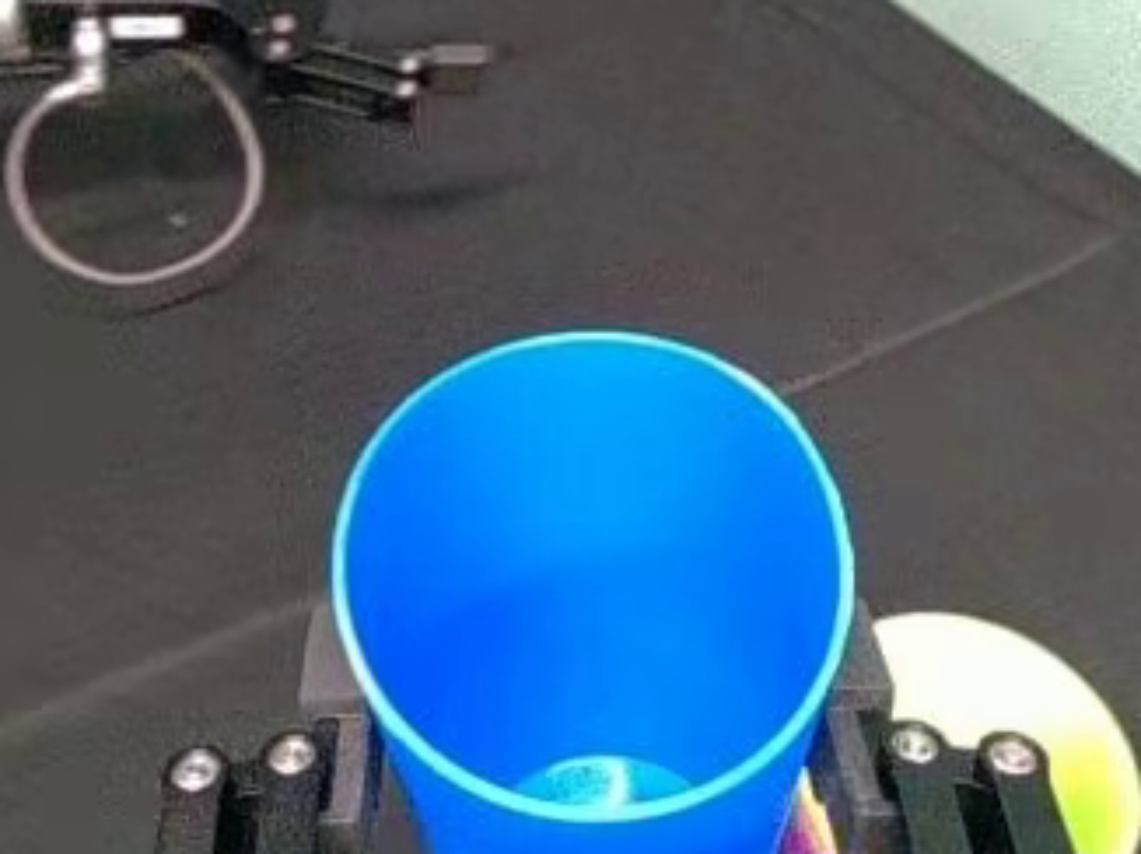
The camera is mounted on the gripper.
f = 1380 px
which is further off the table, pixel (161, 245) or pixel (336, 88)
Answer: It's pixel (336, 88).
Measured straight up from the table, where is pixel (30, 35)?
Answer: Its height is 0.10 metres.
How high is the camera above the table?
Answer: It's 0.34 metres up.
